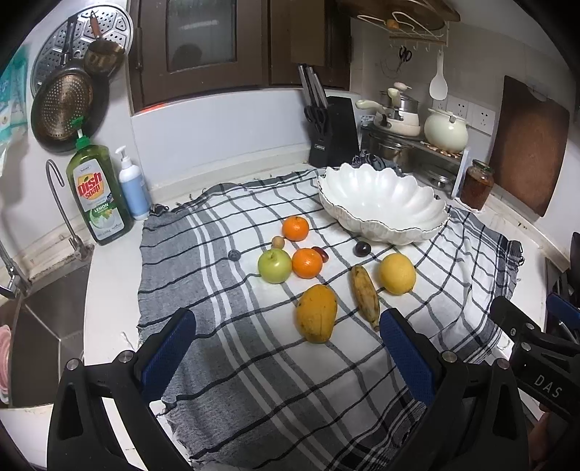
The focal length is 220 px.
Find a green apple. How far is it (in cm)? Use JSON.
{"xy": [274, 265], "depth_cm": 30.3}
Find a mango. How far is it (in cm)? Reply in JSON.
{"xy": [316, 313], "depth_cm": 25.0}
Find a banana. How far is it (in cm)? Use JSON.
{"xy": [364, 295], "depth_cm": 27.7}
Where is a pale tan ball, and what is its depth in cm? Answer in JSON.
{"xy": [277, 242], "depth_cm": 37.4}
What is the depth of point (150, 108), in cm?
40.5
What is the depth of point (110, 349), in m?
0.219
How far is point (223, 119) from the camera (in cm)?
51.4
